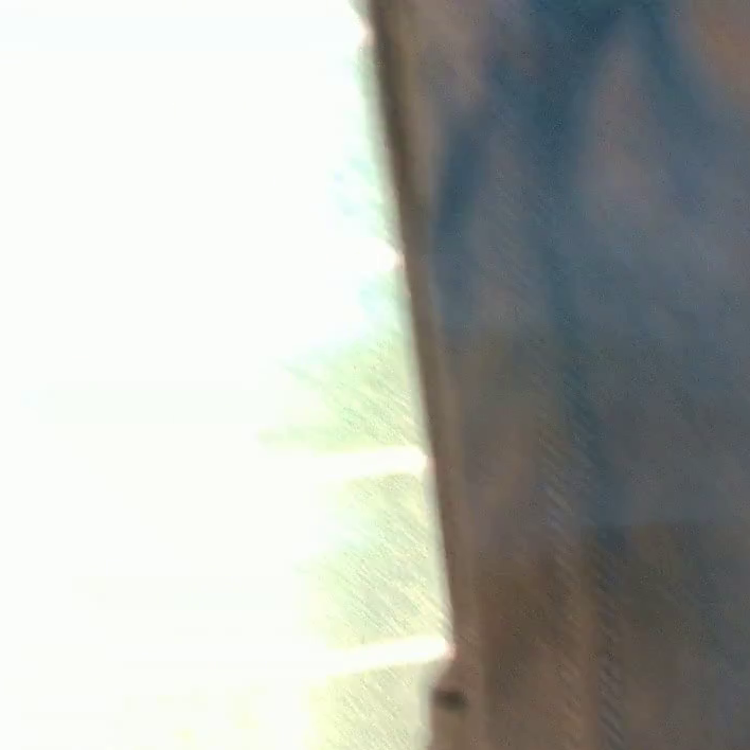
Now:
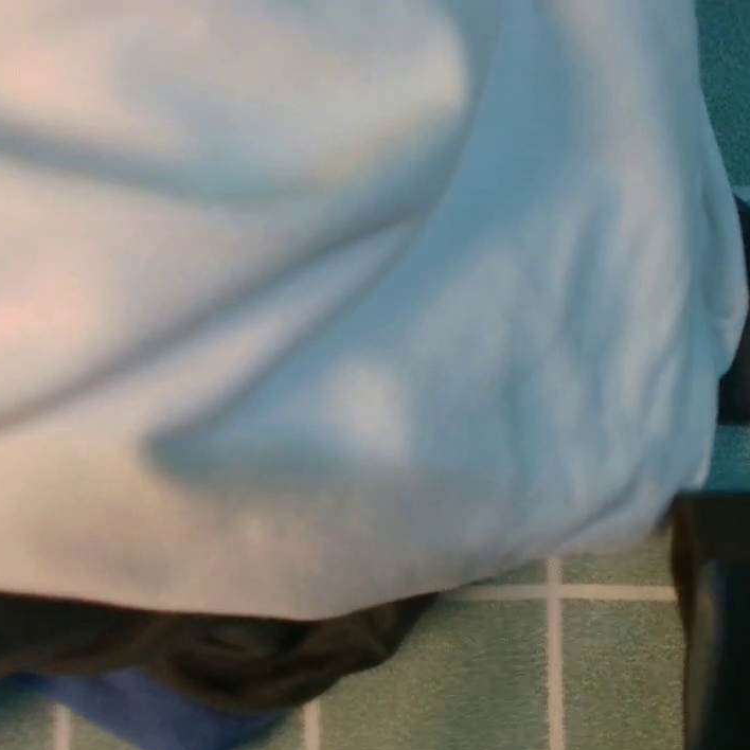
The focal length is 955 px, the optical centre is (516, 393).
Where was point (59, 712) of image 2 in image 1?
out of view
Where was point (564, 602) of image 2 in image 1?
out of view
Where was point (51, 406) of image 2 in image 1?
out of view
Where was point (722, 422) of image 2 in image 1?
out of view
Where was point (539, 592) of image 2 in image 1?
out of view
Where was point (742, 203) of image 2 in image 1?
out of view
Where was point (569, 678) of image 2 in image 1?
out of view
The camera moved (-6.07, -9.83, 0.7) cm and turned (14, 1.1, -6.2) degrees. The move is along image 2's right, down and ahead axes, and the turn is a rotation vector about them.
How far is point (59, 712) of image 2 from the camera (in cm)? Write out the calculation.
Match in image 1: out of view, so can't triangulate
Depth ≈ 17.9 cm
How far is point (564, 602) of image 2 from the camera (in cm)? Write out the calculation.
Match in image 1: out of view, so can't triangulate
Depth ≈ 18.2 cm
